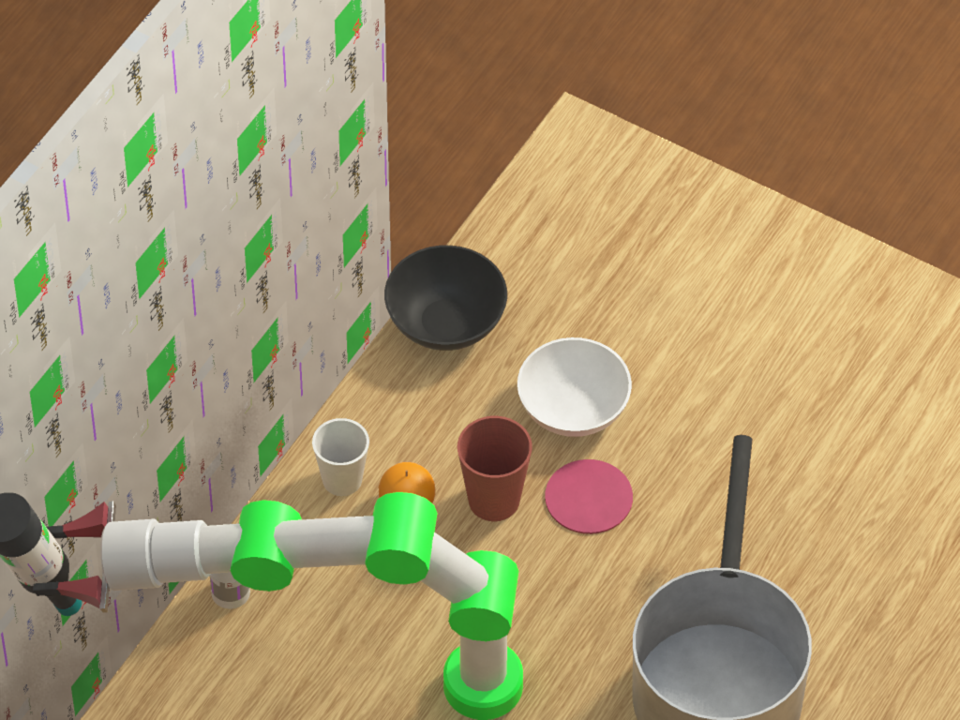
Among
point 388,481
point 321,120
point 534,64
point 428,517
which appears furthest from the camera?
point 534,64

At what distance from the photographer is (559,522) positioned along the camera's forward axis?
202.50 inches

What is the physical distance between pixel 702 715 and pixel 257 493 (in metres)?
0.638

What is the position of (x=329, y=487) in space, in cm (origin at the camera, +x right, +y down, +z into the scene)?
(-17.6, 15.0, 515.9)

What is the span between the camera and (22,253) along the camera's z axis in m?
4.976

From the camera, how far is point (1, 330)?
501.7 cm

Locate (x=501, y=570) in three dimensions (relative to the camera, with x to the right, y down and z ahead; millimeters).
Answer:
(23, 231, 4843)

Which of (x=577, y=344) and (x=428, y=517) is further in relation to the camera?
(x=577, y=344)

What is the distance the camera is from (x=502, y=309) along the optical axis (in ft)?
17.251

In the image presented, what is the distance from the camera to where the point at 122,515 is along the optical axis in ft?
18.368

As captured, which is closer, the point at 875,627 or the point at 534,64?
the point at 875,627

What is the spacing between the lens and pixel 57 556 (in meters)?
4.888

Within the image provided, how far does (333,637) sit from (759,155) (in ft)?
5.236

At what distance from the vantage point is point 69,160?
497.7 centimetres

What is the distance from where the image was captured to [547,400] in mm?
5242

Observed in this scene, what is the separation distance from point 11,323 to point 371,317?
1133 millimetres

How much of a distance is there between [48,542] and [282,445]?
1.172 m
